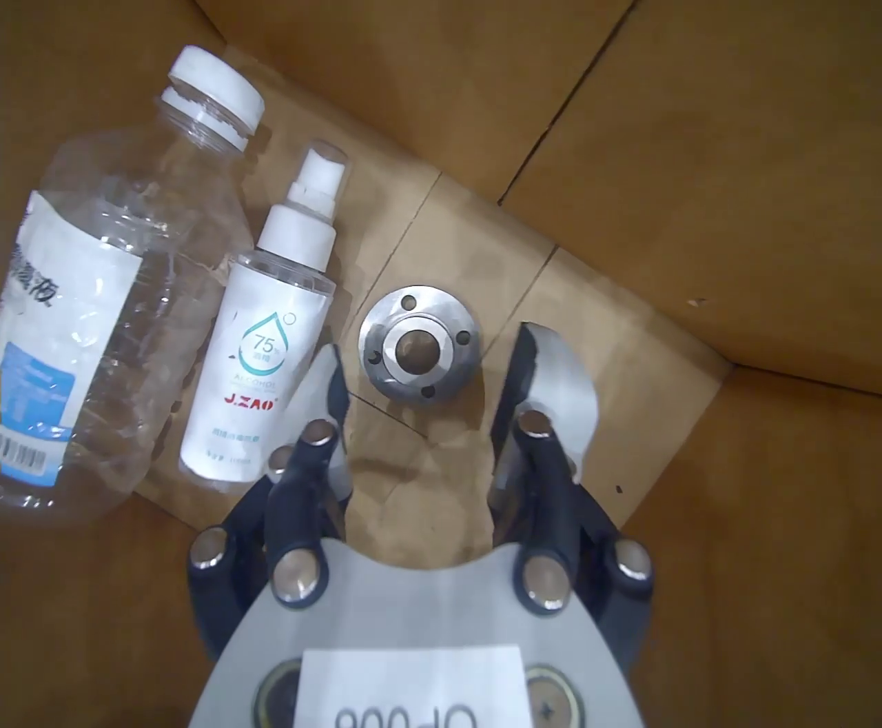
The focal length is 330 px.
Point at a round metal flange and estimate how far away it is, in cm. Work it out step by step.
Pixel: (417, 340)
Edges: (359, 345), (479, 345)
Apparent size = 479 - 359 = 120 px
Real size ~ 5.5 cm
Distance from the camera = focal length * real size / apparent size = 330 * 5.5 / 120 = 15.1 cm
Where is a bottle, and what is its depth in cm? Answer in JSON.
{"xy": [277, 299], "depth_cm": 11.9}
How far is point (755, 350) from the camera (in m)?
0.132
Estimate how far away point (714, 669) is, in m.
0.098
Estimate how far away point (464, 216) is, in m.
0.149
